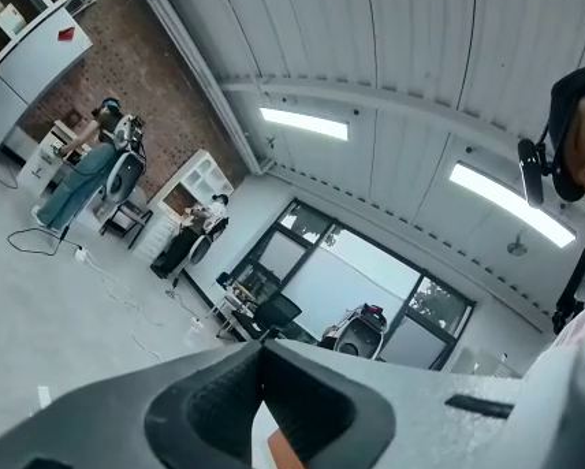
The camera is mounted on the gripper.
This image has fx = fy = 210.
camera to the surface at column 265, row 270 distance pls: ~3.78 m
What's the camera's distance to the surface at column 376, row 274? ~3.32 m
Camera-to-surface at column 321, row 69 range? ~1.91 m
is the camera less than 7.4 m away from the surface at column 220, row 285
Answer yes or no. yes
